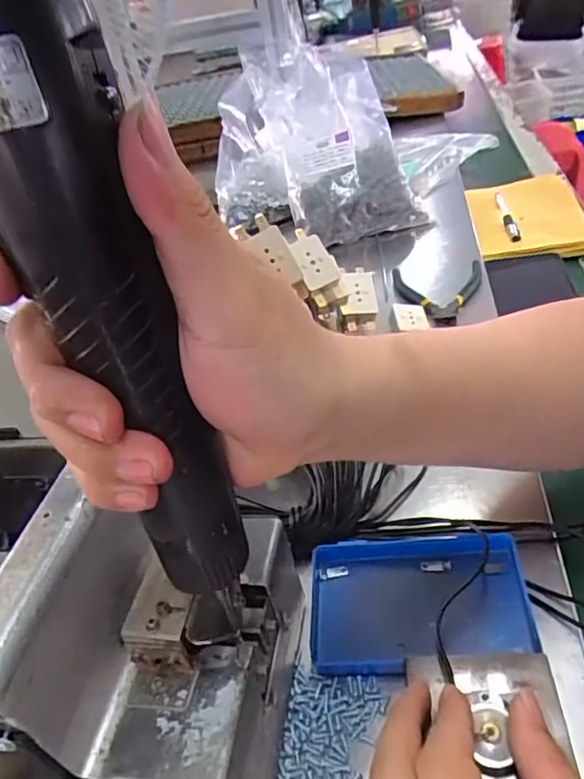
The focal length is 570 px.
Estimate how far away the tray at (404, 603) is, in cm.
31.1
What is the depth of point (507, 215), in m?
0.694
